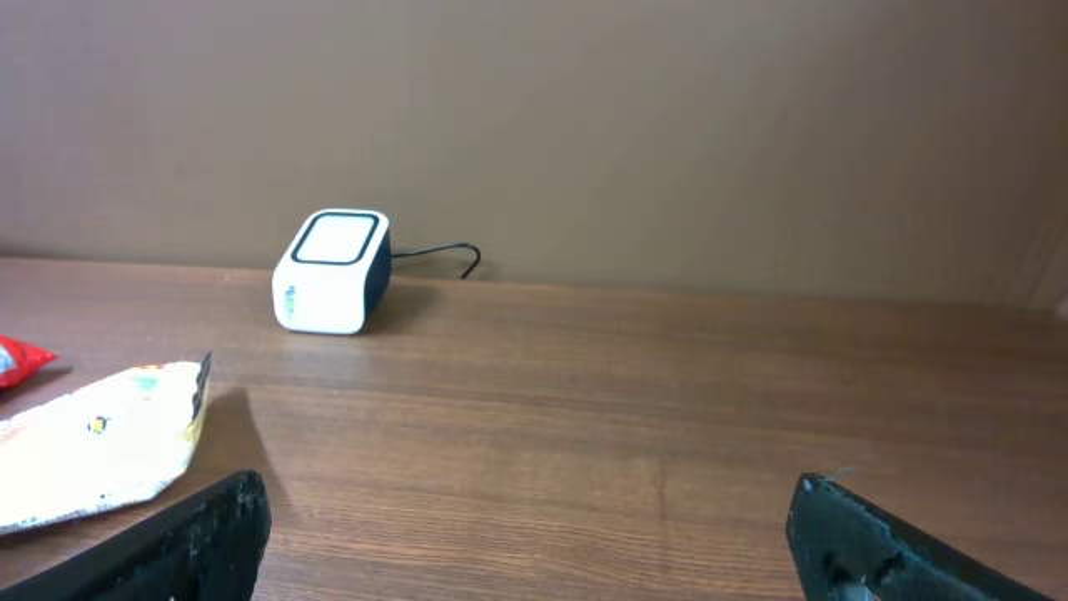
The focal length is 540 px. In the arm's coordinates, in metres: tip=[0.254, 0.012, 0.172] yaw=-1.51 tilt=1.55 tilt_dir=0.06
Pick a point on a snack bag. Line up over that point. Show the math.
Snack bag: at (97, 448)
Where the gripper would land: below the image
Gap right in the image ≈ -0.245 m
Gap up in the image ≈ 0.170 m
Image right, in the arm's axes = (cos(yaw), sin(yaw)) = (cos(-1.51), sin(-1.51)) = (0.061, -0.998)
Image up, in the arm's axes = (-sin(yaw), cos(yaw)) = (0.998, 0.061)
Move = gap right × image right + gap up × image up = -0.245 × (0.061, -0.998) + 0.170 × (0.998, 0.061) = (0.155, 0.255) m
Goal = tip + move = (0.254, 0.012) + (0.155, 0.255) = (0.409, 0.267) m
Distance to move = √(0.155² + 0.255²) = 0.298 m
Lined up before the move (within 0.02 m)? 0.298 ≥ 0.02, so no
